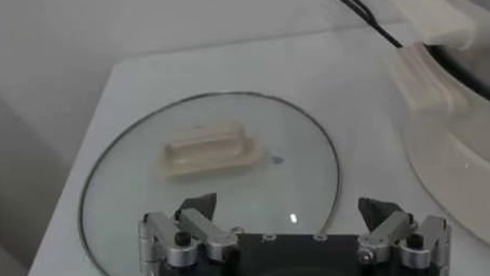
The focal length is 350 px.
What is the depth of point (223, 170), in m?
0.395
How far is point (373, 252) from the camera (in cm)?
14.7
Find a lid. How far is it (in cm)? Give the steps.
Location: (236, 145)
Edges: (81, 228), (327, 137)
Span in the image = √((327 − 81)² + (228 − 137)²) = 262 px
Real span ≈ 28.2 cm
Distance = focal length × real span / span in the image = 350 × 28.2 / 262 = 37.7 cm
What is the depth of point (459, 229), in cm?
32.6
